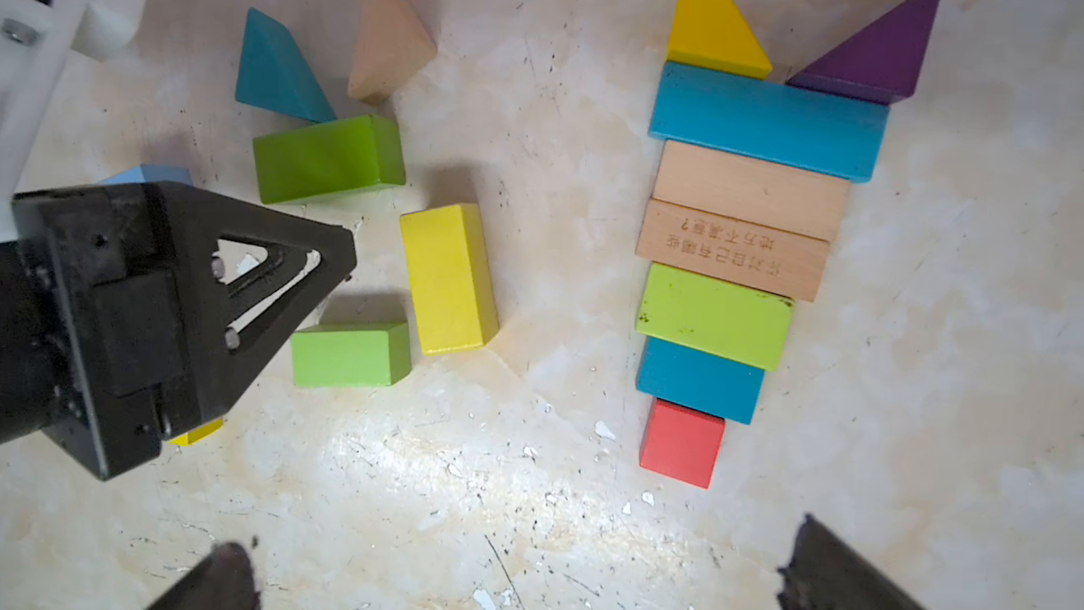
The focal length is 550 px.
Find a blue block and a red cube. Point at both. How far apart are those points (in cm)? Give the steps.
Blue block: at (698, 381), depth ≈ 24.1 cm
Red cube: at (680, 444), depth ≈ 24.3 cm
Gap across the image ≈ 2.7 cm
Depth gap = 24.3 − 24.1 = 0.2 cm
Total distance = √(gap across the image² + depth gap²) = √(2.7² + 0.2²) = 2.7 cm
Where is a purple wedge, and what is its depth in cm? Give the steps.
Location: (878, 50)
Opposite edges: (863, 28), (910, 96)
Size in the image = √((910 − 863)² + (96 − 28)²) = 83 px
Actual size ≈ 2.9 cm
Depth = focal length × actual size ÷ size in the image = 550 × 2.9 ÷ 83 = 19.2 cm
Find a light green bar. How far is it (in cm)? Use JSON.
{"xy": [713, 316], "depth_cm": 23.7}
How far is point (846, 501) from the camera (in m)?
0.246
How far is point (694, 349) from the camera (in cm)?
24.1
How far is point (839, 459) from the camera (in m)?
0.245
